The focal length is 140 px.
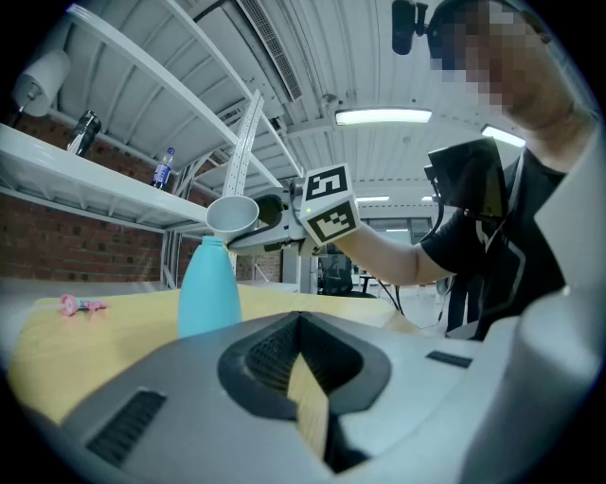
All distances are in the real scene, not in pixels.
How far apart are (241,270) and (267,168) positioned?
1185 millimetres

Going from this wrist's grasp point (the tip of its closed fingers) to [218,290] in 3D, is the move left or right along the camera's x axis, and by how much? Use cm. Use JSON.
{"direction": "left", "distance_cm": 9.9}

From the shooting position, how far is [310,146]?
2.30 metres

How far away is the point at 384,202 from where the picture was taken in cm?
441.5

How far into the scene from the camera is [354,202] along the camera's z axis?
0.15 meters

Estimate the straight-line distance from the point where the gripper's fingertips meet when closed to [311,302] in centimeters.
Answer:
29.8

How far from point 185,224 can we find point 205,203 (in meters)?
0.64

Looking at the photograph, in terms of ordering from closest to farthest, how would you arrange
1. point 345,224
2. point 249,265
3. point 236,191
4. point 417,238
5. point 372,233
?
point 345,224 < point 372,233 < point 236,191 < point 249,265 < point 417,238

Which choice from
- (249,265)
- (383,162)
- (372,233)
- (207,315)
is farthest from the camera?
(383,162)

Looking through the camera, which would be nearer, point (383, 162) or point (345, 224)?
point (345, 224)

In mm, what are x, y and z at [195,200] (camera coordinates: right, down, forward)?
(-881, -339, 992)

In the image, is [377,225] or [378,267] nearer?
[378,267]

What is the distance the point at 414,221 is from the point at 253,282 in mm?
5510

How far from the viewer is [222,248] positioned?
161 mm

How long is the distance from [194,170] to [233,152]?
0.36 m

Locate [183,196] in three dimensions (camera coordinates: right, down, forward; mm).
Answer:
(-850, -327, 818)

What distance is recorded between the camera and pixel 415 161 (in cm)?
226.7

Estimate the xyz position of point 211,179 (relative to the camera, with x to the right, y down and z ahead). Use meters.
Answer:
(-0.681, -0.471, 0.914)

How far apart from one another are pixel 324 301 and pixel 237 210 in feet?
1.10

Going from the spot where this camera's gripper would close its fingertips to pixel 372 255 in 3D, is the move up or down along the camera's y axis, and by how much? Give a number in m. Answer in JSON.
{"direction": "up", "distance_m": 0.025}

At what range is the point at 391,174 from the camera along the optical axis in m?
2.86

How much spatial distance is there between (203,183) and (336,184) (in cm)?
123.3

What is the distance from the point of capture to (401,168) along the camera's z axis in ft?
8.49

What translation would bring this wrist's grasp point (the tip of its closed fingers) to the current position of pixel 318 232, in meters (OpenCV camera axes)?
(0.012, -0.066, 0.069)

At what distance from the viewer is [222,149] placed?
1116mm

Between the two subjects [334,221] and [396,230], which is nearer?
[334,221]

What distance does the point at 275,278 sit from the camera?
2282mm
